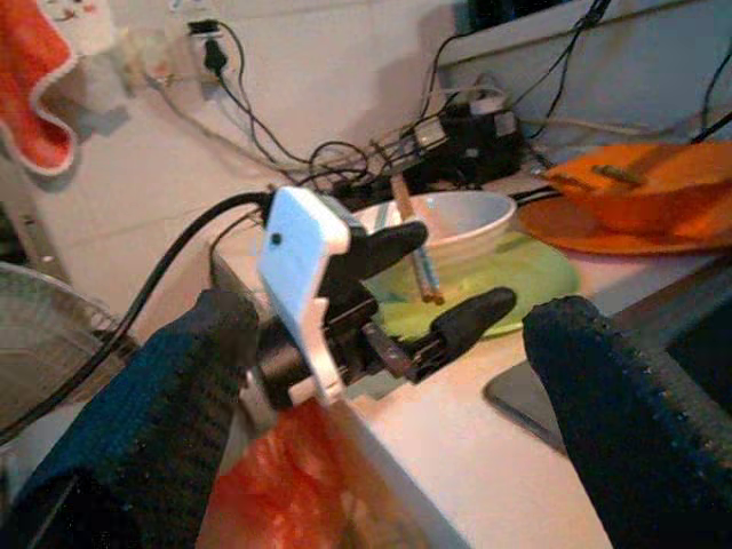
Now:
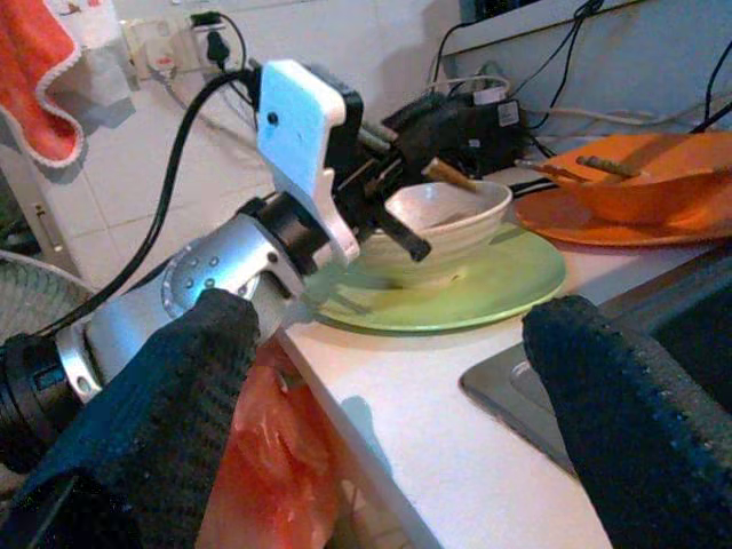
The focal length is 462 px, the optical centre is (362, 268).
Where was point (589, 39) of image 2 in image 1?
[586, 52]
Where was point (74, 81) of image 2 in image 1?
[70, 88]
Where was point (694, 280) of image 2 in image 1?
[707, 288]
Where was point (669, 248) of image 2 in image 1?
[679, 257]
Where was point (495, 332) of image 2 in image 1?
[515, 341]
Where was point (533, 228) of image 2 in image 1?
[541, 236]
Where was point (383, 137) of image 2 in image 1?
moved
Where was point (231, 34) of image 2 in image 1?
[229, 43]
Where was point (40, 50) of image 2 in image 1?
[35, 57]
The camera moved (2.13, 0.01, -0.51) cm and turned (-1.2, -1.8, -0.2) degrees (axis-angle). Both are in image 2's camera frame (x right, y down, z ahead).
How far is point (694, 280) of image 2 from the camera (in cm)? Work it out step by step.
In image 1: (707, 288)
Lens distortion: small
Without the rotation = (707, 288) rotated by (1.2, 1.8, 0.2) degrees = (730, 280)
Disparity in x = 730 - 694 = 36 px
Pixels from centre = 730 - 362 = 368 px
Depth = (focal length * move right - pixels from centre * move ahead) / disparity = (462 * 2.13 - 368 * (-0.51)) / 36 = (984.06 - (-187.68)) / 36 = 1171.74 / 36 = 32.5 cm
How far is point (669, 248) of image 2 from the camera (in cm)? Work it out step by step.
In image 1: (679, 257)
Lens distortion: small
Without the rotation = (679, 257) rotated by (1.2, 1.8, 0.2) degrees = (701, 248)
Disparity in x = 701 - 669 = 32 px
Pixels from centre = 701 - 362 = 339 px
Depth = (focal length * move right - pixels from centre * move ahead) / disparity = (462 * 2.13 - 339 * (-0.51)) / 32 = (984.06 - (-172.89)) / 32 = 1156.95 / 32 = 36.2 cm
